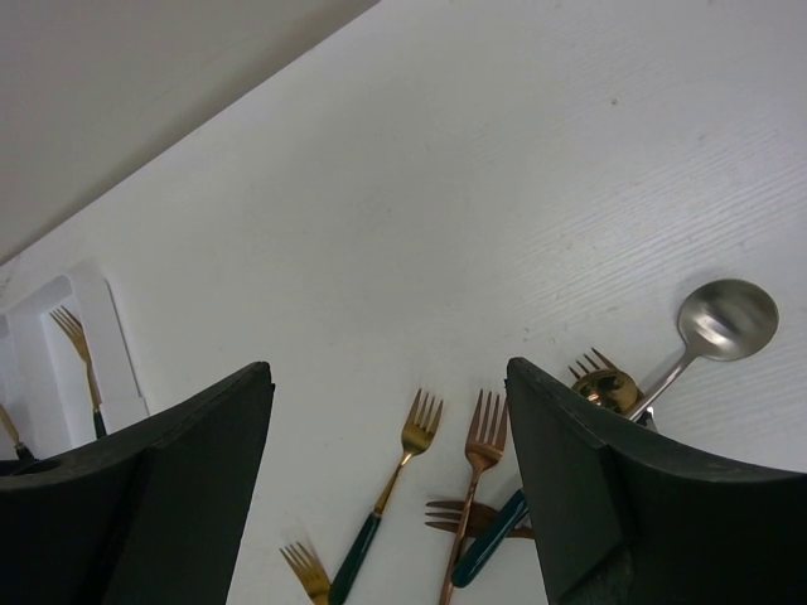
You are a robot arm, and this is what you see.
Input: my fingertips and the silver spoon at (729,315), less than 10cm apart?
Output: No.
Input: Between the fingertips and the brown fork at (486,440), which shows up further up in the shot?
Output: In the shot, the fingertips appear further up.
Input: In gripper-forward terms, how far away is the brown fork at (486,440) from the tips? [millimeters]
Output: Roughly 70mm ahead of the tips.
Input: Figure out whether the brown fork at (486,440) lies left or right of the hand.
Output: The brown fork at (486,440)? right.
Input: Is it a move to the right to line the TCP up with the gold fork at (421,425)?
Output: Yes.
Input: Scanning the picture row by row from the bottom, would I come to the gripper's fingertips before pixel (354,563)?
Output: No.
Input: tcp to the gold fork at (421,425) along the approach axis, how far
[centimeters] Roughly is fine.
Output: The gold fork at (421,425): 9cm.
